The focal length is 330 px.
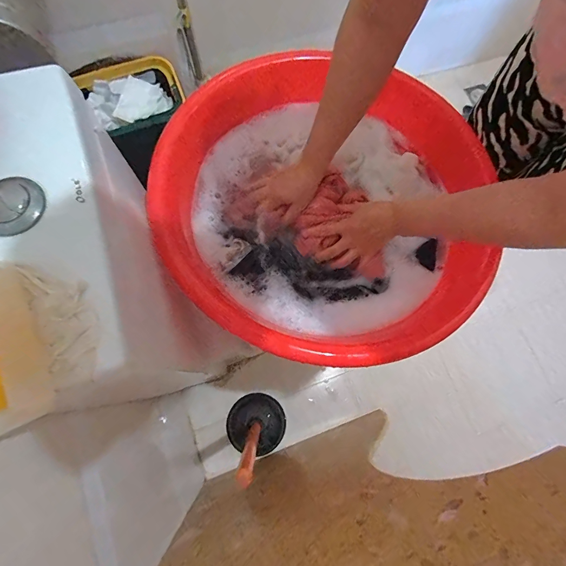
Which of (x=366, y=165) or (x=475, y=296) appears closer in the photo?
(x=475, y=296)

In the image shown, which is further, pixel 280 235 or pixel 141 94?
pixel 141 94

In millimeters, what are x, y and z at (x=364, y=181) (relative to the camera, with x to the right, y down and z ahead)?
(145, -182, 582)

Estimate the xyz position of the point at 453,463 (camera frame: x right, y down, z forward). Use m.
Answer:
(0.626, 0.662, 1.196)

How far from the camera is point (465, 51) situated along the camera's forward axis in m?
1.238

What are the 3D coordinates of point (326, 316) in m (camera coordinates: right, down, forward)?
(0.067, 0.053, 0.511)

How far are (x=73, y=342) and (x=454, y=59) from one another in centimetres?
157.7

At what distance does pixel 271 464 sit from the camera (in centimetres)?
82.9

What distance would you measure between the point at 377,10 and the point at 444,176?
13.70 inches

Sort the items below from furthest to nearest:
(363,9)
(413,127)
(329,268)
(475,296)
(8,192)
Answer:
(413,127) → (329,268) → (475,296) → (363,9) → (8,192)

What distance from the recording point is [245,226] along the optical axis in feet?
1.809

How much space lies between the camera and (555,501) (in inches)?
12.26

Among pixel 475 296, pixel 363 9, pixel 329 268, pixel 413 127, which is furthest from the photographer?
pixel 413 127

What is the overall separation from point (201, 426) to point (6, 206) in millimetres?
770

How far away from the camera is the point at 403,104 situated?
1.929 feet

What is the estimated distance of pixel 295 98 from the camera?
605 millimetres

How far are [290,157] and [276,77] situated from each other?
0.450 feet

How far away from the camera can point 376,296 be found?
52.7 centimetres

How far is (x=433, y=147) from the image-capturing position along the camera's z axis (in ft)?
2.013

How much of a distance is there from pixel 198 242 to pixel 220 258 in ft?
0.151

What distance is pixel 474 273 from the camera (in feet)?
1.587

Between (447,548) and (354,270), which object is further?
(354,270)

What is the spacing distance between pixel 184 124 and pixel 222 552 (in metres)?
0.627
